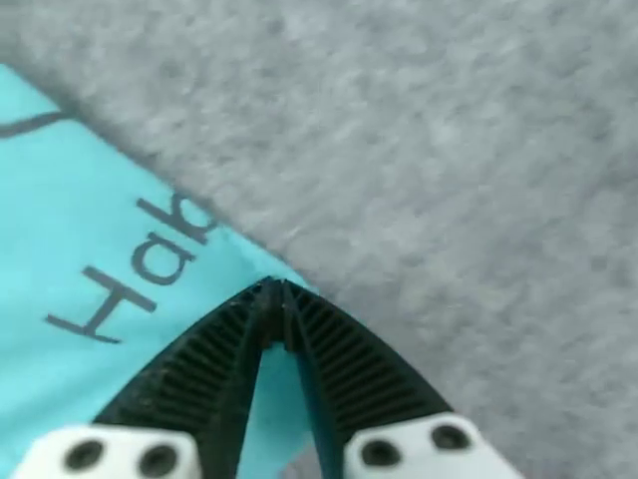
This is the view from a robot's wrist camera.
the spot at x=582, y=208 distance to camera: 5.2in.
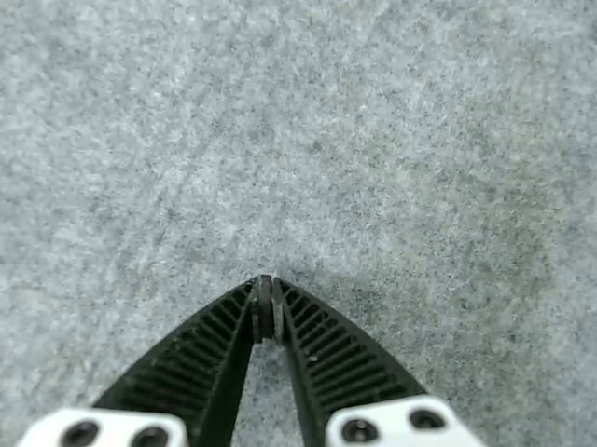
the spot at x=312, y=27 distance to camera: 5.7in.
